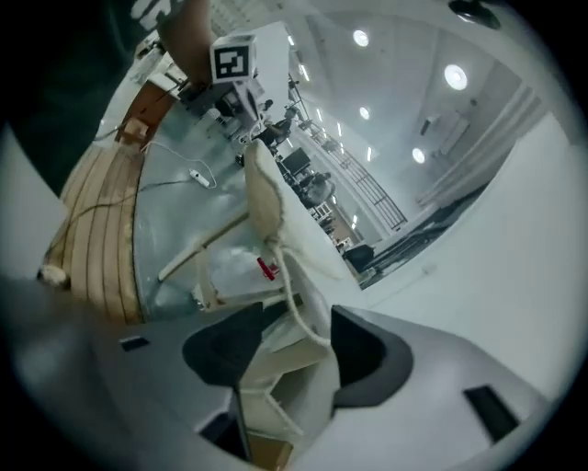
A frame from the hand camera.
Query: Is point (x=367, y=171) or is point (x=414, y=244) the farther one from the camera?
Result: Point (x=367, y=171)
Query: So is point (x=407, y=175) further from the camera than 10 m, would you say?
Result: No
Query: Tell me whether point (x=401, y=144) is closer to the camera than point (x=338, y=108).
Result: Yes
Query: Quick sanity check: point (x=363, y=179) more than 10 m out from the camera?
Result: No
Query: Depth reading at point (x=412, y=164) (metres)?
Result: About 4.61 m
